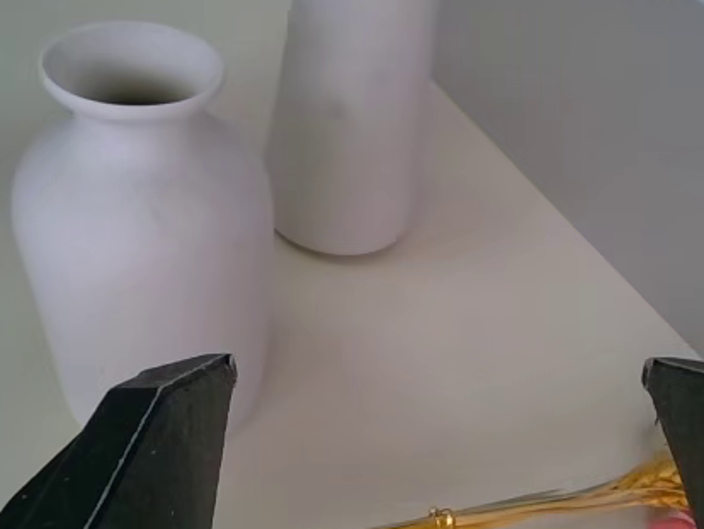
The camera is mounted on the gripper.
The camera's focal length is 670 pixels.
(1) How far does the surface at (664,315) lie from the point of view of this shot? No need to be exact.
Solution: 37 cm
(2) Guess how far the surface at (87,133) is from the lens. No need to be exact.
Solution: 18 cm
(3) What's the range from the camera to the surface at (315,181)? No need to be exact.
Solution: 31 cm
(4) I'm wondering how far the surface at (553,262) is from the surface at (315,181). No need to be exact.
Solution: 16 cm
(5) depth from camera for the surface at (371,269)
No need to be exact.
Solution: 35 cm
